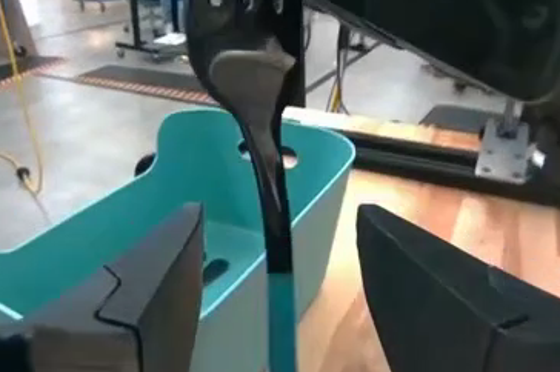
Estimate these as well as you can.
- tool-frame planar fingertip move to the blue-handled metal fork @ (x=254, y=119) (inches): left by 0.2 / up by 0.8
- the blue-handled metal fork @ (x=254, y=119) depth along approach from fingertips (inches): 0.6
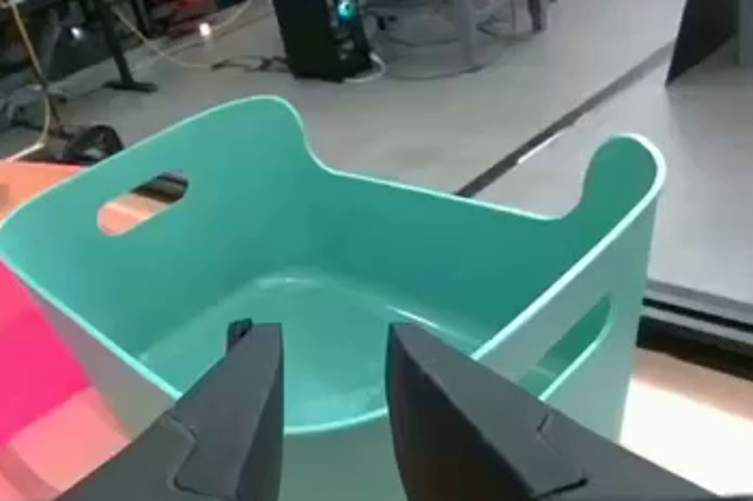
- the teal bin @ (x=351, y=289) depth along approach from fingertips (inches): 10.7
